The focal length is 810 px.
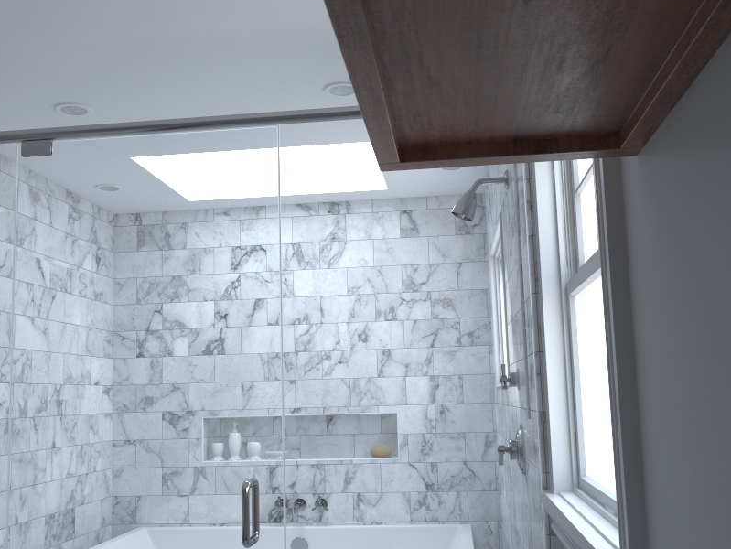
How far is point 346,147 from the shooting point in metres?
7.73

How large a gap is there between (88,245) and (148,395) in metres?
1.50

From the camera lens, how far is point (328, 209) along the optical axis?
754 centimetres

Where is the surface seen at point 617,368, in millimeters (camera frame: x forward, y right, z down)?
(1202, 372, 139)

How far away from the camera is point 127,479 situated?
20.2ft

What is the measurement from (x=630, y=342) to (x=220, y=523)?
17.2ft

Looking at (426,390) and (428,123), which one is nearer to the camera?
(428,123)

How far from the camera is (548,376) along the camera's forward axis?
6.90ft

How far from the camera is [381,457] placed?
6289 mm

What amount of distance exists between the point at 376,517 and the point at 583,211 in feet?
10.3

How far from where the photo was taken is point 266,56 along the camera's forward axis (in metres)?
2.77

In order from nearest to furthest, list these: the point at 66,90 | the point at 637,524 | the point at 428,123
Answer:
1. the point at 428,123
2. the point at 637,524
3. the point at 66,90

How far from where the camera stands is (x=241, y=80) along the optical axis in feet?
9.75

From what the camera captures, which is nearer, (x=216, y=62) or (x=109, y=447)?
(x=216, y=62)

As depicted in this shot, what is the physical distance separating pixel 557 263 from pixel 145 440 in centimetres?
491

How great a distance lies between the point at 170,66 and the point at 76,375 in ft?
13.3

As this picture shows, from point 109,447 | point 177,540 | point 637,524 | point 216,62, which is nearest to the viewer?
point 637,524

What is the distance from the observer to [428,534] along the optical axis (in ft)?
19.7

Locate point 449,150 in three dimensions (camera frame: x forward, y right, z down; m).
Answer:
(1.12, 0.12, -0.17)

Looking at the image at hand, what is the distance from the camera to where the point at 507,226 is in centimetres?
627

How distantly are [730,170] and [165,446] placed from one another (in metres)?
5.99

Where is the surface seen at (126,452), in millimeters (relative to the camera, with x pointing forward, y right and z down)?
(6274, -1864, 1389)

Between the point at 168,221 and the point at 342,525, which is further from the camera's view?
the point at 168,221
